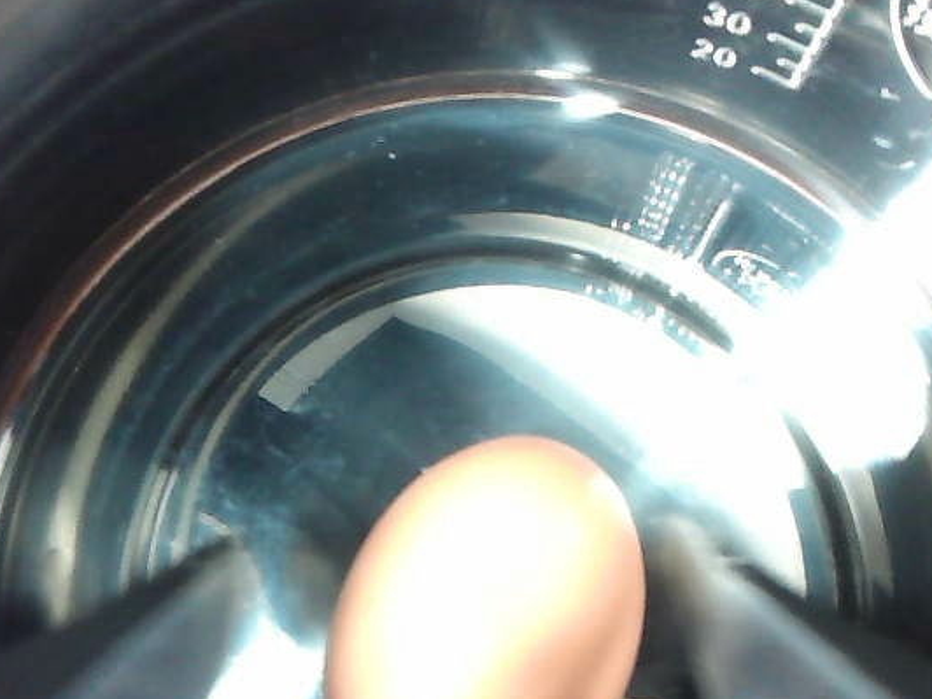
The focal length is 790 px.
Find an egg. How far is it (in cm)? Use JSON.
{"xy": [486, 633], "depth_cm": 10.1}
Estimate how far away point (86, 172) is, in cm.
12.4
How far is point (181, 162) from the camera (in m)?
0.135
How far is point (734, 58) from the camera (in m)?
0.119
